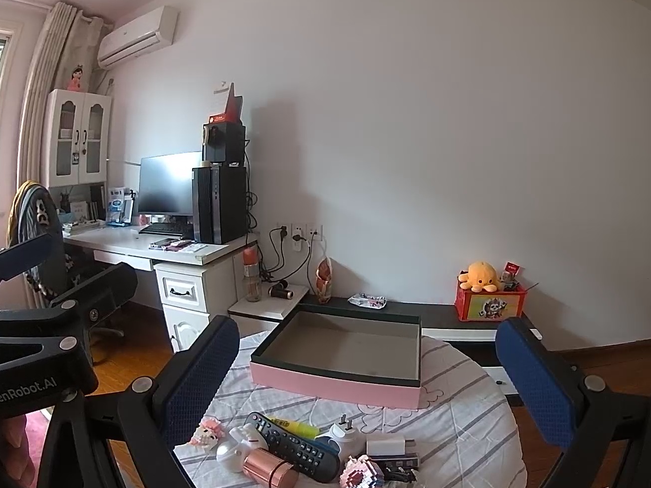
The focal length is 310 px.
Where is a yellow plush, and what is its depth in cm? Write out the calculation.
Position in the image: (480, 276)
Edge pixels: (478, 261), (478, 292)
Apparent span = 292 - 261 = 31 px
True span ~ 14.4 cm
Distance = focal length * true span / apparent span = 310 * 14.4 / 31 = 144.0 cm
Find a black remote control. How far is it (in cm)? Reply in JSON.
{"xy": [311, 458], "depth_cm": 29.6}
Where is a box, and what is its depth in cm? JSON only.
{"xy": [327, 353], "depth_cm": 57.8}
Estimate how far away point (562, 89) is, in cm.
134.8
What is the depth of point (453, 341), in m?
1.232
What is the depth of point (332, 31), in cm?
145.3
